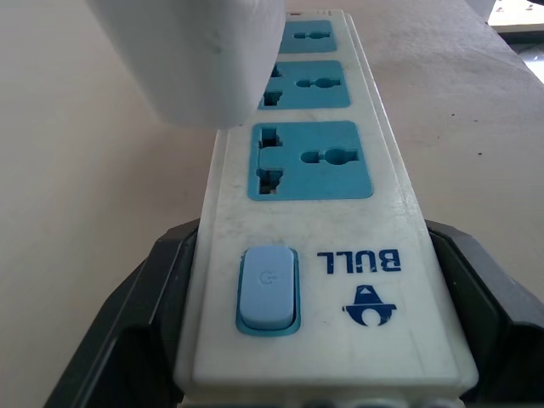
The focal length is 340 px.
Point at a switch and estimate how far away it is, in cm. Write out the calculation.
Position in the image: (268, 290)
Opposite edges: (266, 246), (266, 330)
Size in the image = 330 − 246 = 84 px
True size ≈ 1.7 cm
Distance = focal length × true size / size in the image = 340 × 1.7 / 84 = 6.9 cm
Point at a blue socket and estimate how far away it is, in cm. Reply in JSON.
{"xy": [310, 159], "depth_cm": 9.9}
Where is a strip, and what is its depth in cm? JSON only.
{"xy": [310, 212], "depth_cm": 8.3}
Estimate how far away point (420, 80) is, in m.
0.188
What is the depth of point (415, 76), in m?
0.191
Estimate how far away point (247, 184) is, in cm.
8.9
